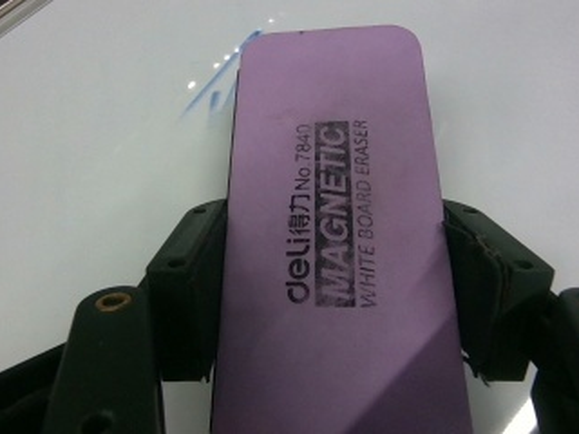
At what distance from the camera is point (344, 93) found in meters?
0.094

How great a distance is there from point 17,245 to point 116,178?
0.039 metres

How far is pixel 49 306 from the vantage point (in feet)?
0.399

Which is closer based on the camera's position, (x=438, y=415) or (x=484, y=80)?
(x=438, y=415)

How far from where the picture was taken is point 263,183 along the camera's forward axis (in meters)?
0.087

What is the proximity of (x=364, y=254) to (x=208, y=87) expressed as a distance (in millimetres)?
96

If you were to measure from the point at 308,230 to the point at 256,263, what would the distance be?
0.042 ft

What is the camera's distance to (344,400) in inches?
2.81

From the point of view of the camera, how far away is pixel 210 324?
0.250 ft

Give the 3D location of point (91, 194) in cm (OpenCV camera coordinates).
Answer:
(-6.8, -0.8, 13.4)

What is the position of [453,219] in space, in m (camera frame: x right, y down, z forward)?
(0.035, 0.001, 0.082)

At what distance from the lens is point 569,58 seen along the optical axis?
13.2 centimetres

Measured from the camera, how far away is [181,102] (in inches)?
5.66

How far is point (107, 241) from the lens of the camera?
0.127 meters

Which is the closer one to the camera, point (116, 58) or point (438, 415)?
point (438, 415)

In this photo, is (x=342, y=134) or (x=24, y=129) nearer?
(x=342, y=134)

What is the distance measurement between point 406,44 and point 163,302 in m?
0.082

